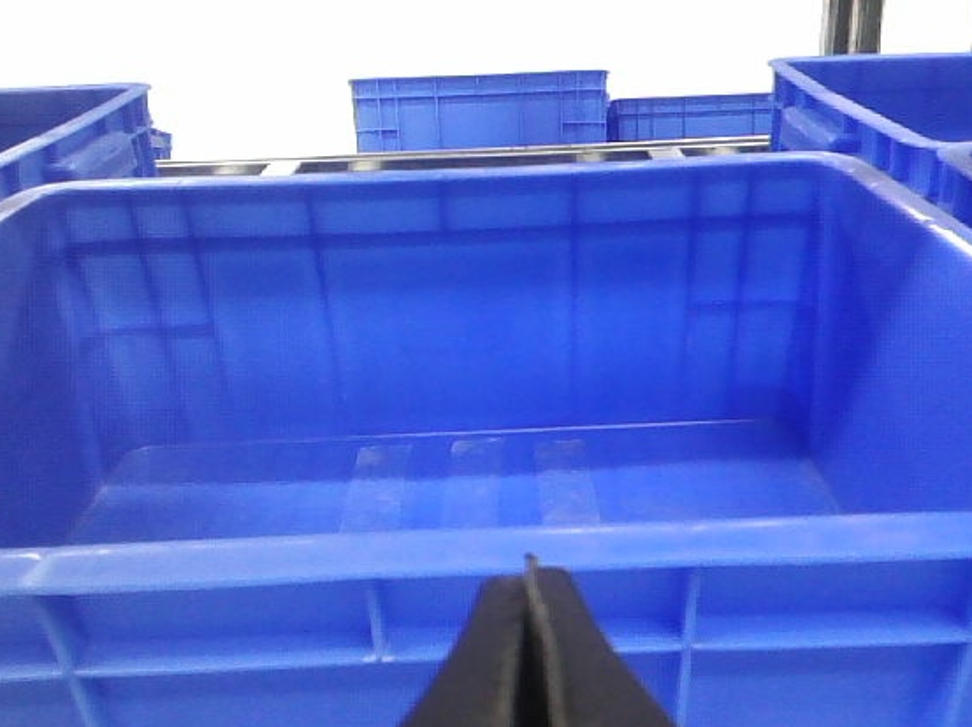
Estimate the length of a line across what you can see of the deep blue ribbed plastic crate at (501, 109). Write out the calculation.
True size ≈ 35.2 cm
Opposite edges: (356, 116), (607, 105)
Size in pixels = √((607 - 356)² + (116 - 105)²) = 251 px
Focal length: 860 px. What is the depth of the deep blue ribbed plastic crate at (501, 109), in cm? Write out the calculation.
Distance = focal length × true size / size in pixels = 860 × 35.2 / 251 = 120.6 cm
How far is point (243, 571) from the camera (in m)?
0.168
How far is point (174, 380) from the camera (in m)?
0.480
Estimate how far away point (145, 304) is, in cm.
45.8
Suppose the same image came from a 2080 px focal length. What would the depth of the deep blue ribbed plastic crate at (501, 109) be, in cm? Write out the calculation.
Distance = focal length × true size / size in pixels = 2080 × 35.2 / 251 = 291.7 cm
